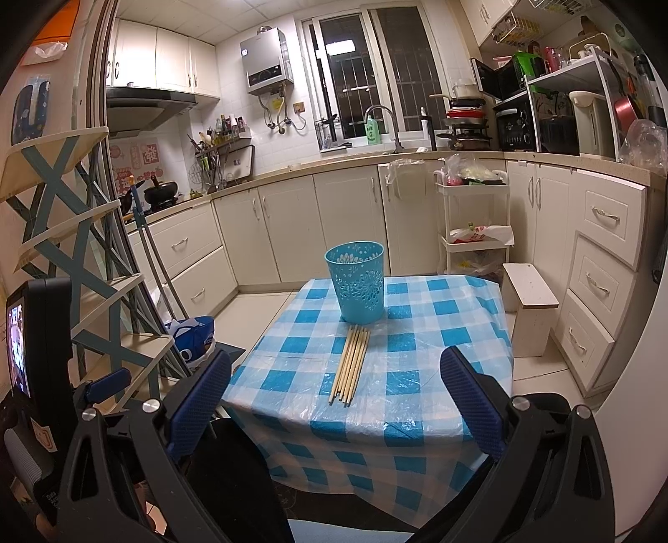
Q1. Estimate the distance between the camera and pixel (x=521, y=294). Roughly is fine.
A1. 0.8 metres

Q2. Estimate the camera's range to pixel (x=227, y=170). Roughly is fine.
A2. 2.1 metres

Q3. Measure the straight-line distance from pixel (x=521, y=294) to pixel (x=361, y=87). Roughly is fine.
A3. 2.0 metres

Q4. Next, the distance between pixel (x=160, y=221) and pixel (x=338, y=147). Roughly is fine.
A4. 1.5 metres

